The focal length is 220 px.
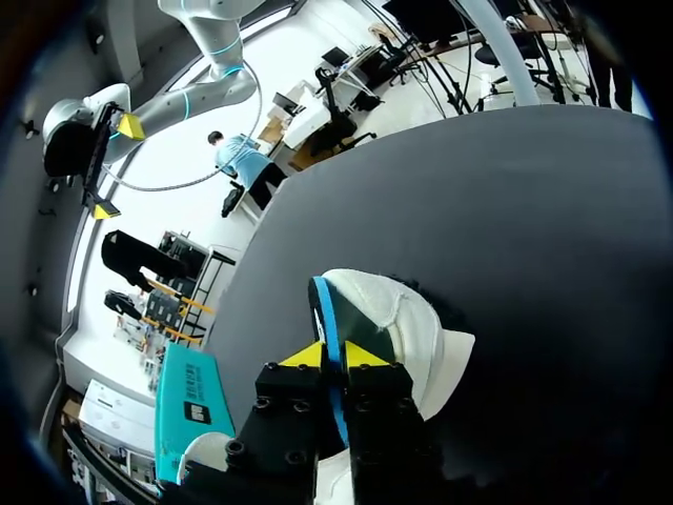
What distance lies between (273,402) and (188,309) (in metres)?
2.729

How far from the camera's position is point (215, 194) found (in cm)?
258.3

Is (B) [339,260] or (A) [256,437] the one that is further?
(B) [339,260]

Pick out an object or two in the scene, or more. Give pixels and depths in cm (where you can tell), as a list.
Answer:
- white shoe (411,322): 11.2 cm
- blue-edged insole (319,310)

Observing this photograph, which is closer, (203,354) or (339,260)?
(339,260)

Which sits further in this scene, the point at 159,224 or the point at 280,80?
the point at 280,80

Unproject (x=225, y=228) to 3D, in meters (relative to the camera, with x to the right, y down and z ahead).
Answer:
(-1.481, -0.392, 2.743)

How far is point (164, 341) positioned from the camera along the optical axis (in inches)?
90.63

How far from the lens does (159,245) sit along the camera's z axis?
6.712 feet

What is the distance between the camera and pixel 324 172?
565 millimetres

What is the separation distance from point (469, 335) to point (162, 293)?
2.912m

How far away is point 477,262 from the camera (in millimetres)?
170

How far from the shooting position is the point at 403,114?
81.73 inches

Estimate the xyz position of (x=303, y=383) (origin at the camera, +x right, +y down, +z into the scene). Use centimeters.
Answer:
(-1.2, 4.7, 7.4)

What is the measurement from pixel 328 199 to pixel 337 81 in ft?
11.321

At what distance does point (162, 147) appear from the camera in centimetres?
202.4

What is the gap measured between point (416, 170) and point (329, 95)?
2228mm

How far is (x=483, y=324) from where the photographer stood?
14.2 centimetres
